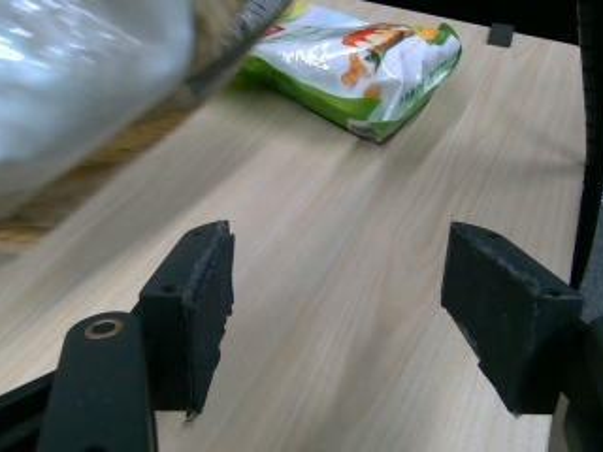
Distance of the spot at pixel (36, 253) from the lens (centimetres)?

20.4 cm

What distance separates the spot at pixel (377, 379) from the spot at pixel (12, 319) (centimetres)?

16.0 cm

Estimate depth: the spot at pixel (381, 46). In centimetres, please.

24.9 cm

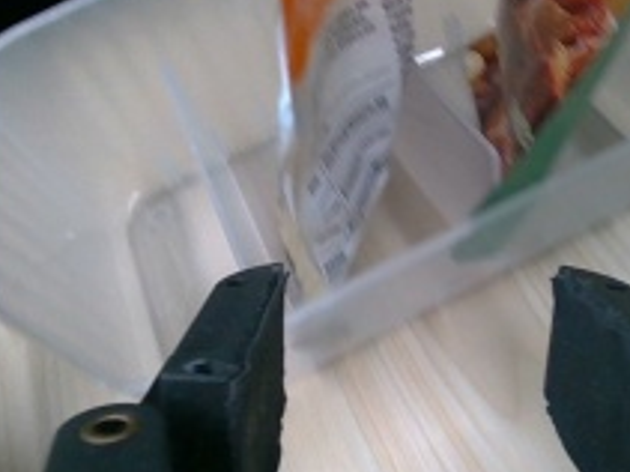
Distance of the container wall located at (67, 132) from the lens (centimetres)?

27.4 cm

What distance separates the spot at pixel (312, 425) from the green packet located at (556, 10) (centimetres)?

15.7 cm

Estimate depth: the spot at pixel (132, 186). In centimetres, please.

30.7 cm

